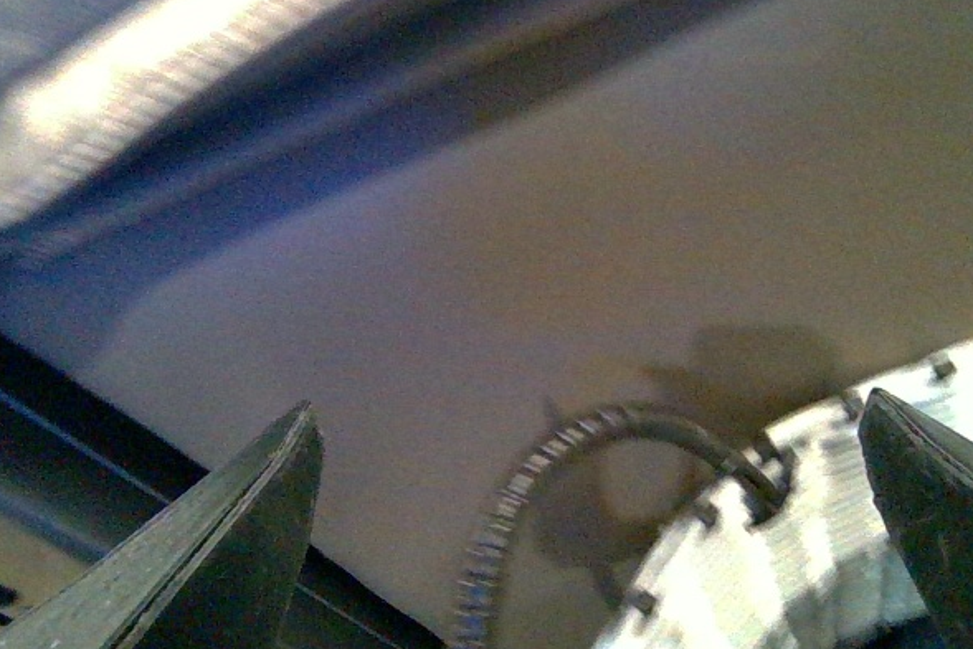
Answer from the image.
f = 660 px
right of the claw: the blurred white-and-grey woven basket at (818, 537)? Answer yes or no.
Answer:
yes
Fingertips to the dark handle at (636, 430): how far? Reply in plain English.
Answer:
roughly 115 mm
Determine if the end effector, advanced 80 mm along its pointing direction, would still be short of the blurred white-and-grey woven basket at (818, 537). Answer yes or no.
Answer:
yes
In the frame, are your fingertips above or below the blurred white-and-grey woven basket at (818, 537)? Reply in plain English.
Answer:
In the frame, the fingertips are above the blurred white-and-grey woven basket at (818, 537).
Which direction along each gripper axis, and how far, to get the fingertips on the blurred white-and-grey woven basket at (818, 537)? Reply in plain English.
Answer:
It's 119 mm right, 171 mm down and 108 mm forward in the gripper's frame.
